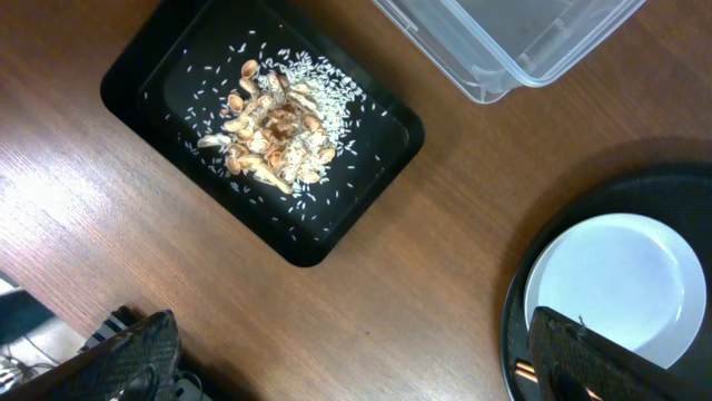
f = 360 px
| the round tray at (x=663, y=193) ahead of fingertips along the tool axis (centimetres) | 27.3 |
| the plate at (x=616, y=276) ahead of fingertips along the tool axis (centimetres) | 24.0 |
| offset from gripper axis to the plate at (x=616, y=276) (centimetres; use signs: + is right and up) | 27.9, -17.0 |
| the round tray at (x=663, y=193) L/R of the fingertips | right |
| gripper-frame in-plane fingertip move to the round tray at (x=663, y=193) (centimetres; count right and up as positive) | 32.3, -8.6 |
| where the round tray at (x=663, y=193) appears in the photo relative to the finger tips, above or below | above |
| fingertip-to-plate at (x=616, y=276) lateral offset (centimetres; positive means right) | 27.9 |
